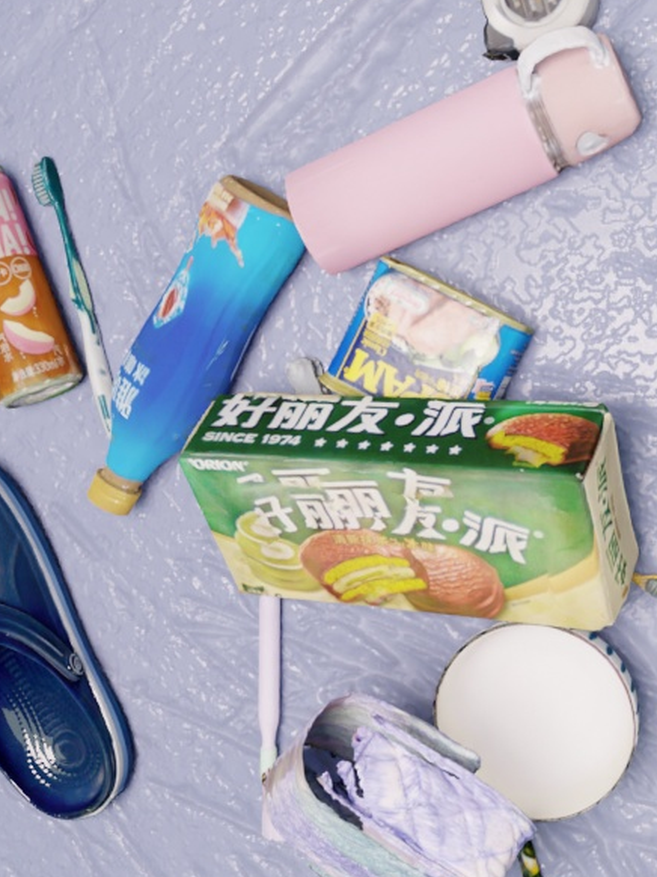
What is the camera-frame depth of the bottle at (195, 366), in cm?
84.2
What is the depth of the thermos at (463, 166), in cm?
77.2
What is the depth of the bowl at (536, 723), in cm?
80.3
